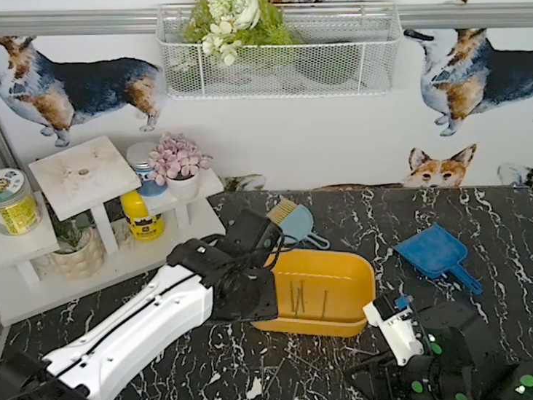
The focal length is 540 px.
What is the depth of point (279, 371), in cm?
95.7
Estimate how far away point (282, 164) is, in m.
1.235
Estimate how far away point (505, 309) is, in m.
1.045
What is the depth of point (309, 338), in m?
1.000
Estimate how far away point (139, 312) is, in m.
0.535
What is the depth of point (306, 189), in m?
1.265
